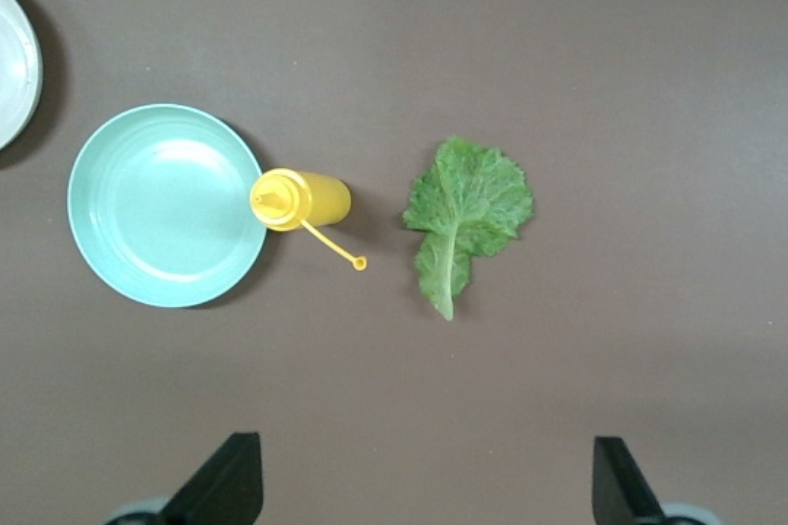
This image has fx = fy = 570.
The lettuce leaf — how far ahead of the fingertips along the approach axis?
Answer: Roughly 39.6 cm
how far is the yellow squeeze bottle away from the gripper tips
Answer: Roughly 29.8 cm
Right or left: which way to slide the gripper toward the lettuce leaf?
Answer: Right
